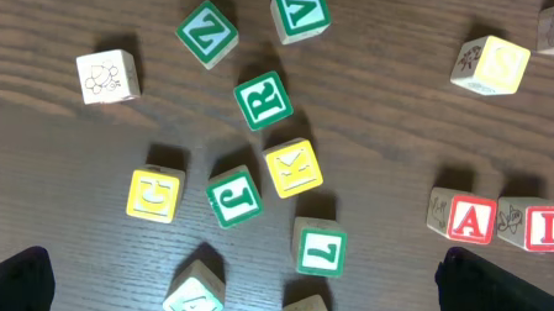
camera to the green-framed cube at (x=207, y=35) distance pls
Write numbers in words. twenty-five centimetres
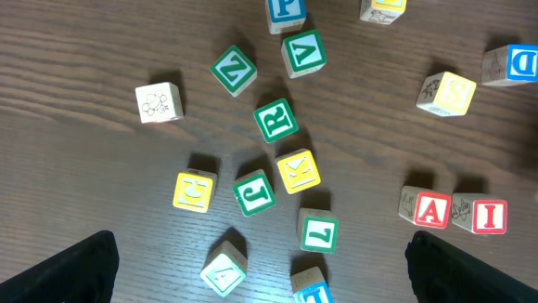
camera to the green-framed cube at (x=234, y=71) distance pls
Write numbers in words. twenty-five centimetres
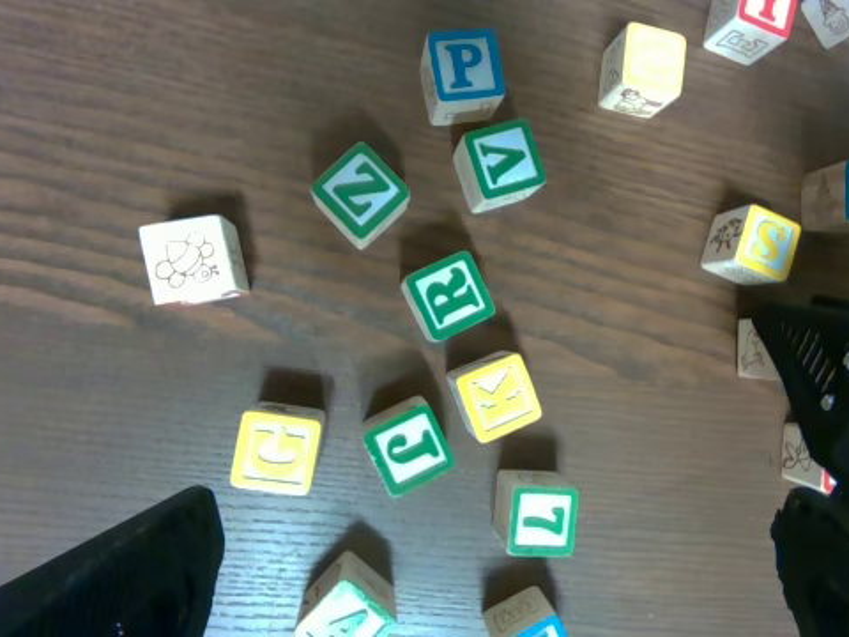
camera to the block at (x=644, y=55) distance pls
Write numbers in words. twenty-six centimetres
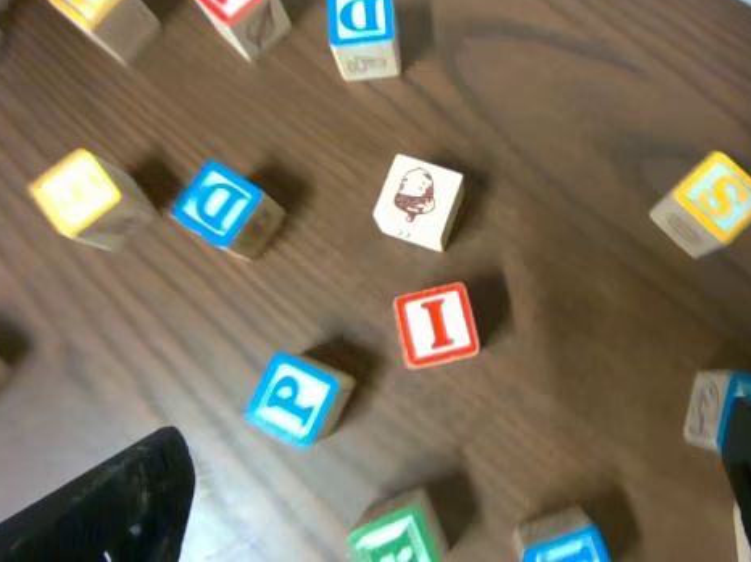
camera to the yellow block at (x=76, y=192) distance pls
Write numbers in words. twenty-three centimetres
